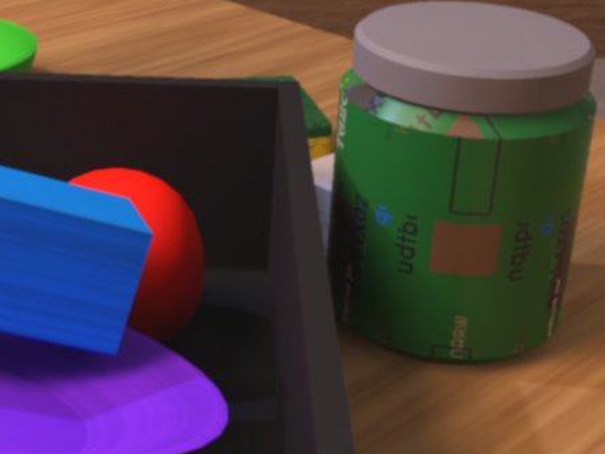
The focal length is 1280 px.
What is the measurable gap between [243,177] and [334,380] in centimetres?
18.9

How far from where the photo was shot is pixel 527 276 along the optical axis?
1.373 ft

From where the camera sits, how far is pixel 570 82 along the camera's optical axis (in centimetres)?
39.8

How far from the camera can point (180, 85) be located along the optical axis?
0.45 meters

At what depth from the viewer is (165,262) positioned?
388 millimetres

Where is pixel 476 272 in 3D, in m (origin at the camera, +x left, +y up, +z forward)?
(-0.055, -0.014, 0.411)

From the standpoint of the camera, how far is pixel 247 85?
447mm

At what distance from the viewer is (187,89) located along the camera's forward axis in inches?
17.53

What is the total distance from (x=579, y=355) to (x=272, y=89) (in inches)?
5.45

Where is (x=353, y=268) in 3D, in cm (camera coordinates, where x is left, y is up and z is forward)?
(-1.7, -1.4, 43.0)

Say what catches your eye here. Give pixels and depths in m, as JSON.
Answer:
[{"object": "jar", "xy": [458, 178], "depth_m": 0.397}]

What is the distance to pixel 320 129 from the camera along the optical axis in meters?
0.54

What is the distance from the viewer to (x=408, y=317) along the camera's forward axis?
422mm
